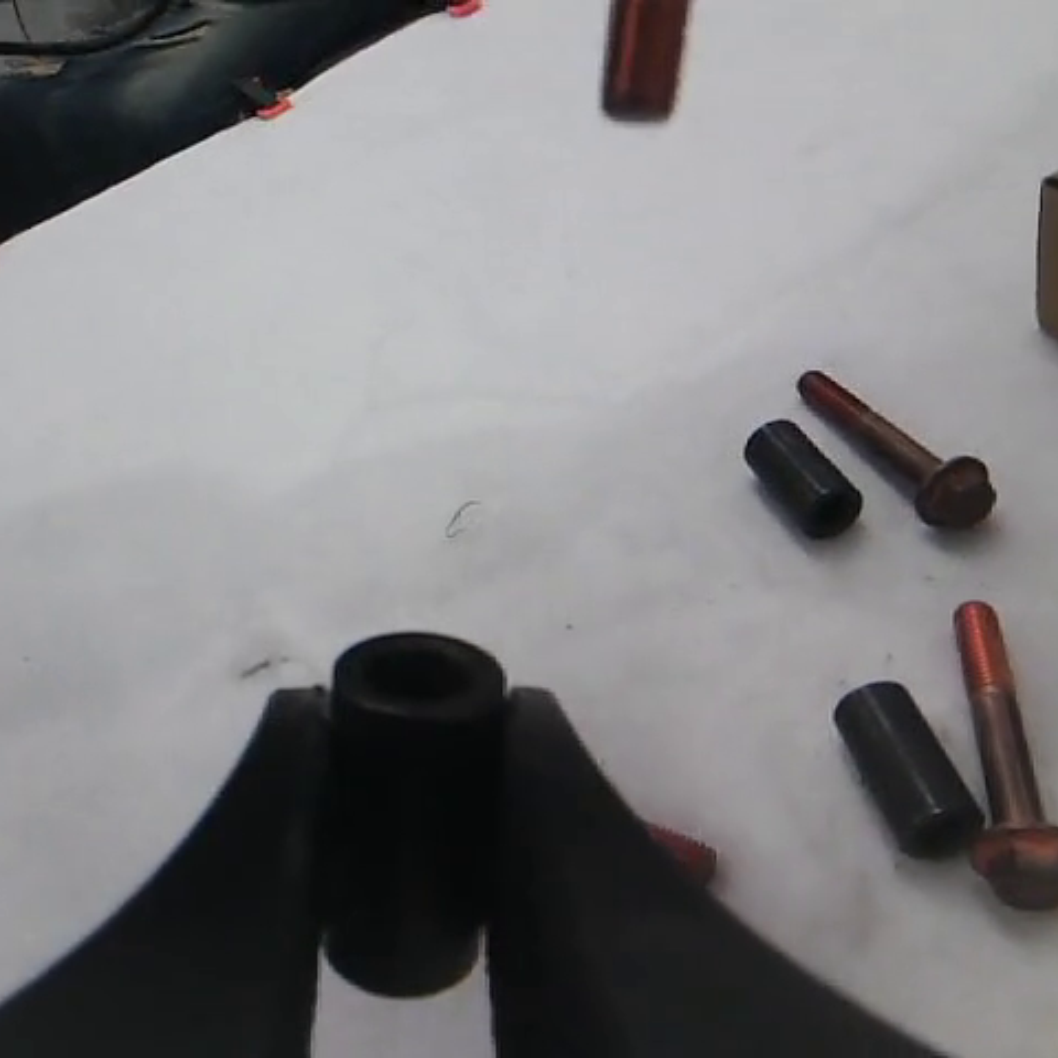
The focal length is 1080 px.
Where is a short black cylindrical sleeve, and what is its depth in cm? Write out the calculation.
Location: (411, 858)
Edge pixels: (393, 997), (424, 633)
Span in the image = √((424 − 393)² + (997 − 633)²) = 365 px
True span ≈ 3.5 cm
Distance = focal length × true span / span in the image = 1080 × 3.5 / 365 = 10.4 cm
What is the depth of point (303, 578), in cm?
34.8
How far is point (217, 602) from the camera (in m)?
0.352
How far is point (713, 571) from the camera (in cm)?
30.2
